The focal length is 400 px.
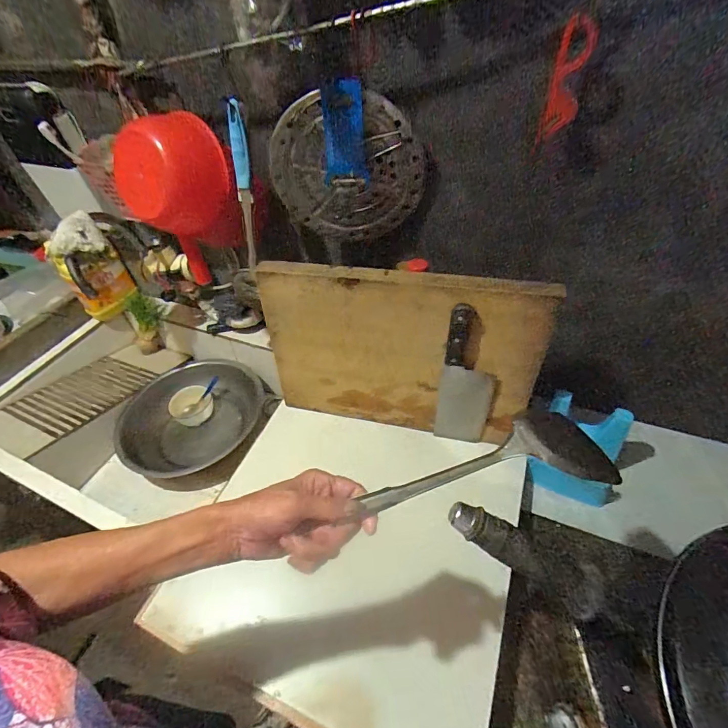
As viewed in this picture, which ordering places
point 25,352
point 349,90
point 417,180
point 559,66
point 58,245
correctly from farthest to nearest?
point 25,352, point 58,245, point 417,180, point 349,90, point 559,66

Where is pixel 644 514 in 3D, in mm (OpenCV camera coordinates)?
(471, 252, 686)

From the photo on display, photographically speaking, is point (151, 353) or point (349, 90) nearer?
point (349, 90)

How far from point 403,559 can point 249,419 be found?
599 millimetres

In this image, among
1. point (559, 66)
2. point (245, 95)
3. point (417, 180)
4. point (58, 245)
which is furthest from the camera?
point (58, 245)

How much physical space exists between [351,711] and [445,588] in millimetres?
191

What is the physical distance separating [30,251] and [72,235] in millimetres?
522

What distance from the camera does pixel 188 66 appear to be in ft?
2.036

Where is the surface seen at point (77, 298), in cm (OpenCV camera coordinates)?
(-82.1, -18.9, 113.6)

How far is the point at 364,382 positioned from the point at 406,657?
398mm

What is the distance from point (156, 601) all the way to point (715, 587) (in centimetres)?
70.9

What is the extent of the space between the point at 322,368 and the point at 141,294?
0.755 metres

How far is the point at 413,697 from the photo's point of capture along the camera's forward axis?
1.705 ft

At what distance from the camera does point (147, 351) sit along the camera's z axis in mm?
1214

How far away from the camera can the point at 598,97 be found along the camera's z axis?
465 mm

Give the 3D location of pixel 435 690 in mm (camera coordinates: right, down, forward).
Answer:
(91, 417, 521)

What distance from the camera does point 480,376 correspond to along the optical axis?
2.080 feet

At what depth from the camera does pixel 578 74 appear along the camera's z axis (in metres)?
0.446

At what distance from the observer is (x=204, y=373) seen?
1.106m

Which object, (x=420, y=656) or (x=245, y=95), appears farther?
(x=245, y=95)

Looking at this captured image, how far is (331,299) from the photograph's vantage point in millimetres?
618

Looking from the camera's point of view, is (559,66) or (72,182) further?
(72,182)

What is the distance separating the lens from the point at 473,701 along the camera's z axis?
510 mm
